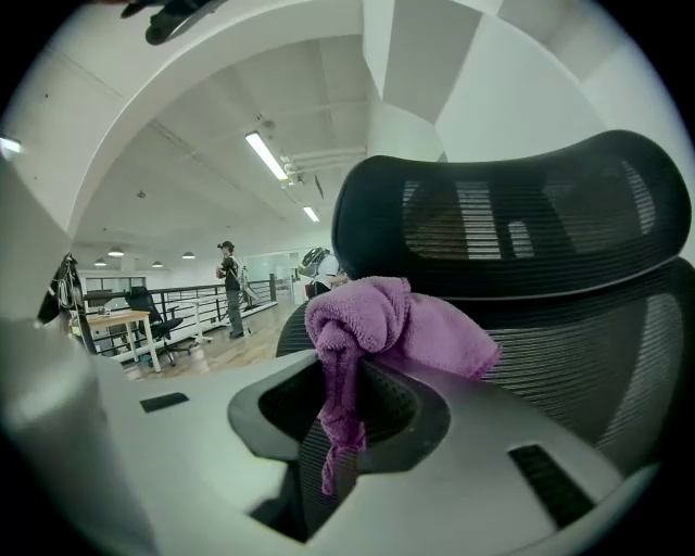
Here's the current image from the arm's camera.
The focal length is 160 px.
What distance separates pixel [438, 220] from the camera, in metres? Answer in JSON.
Answer: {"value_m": 0.11}
What distance separates pixel [305, 177] from the camera, in metres? Answer in JSON.
Answer: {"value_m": 2.78}
What distance separates pixel [240, 335] from the camera, in metres? Answer in JSON.
Answer: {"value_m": 2.72}
What distance separates pixel [204, 362] from the camera, in metres? Answer in JSON.
Answer: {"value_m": 1.65}
What distance separates pixel [337, 163] from the camera, in metres? Answer in JSON.
Answer: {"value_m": 2.38}
What distance separates pixel [341, 319] from the camera, in metres? Answer in JSON.
Answer: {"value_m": 0.09}
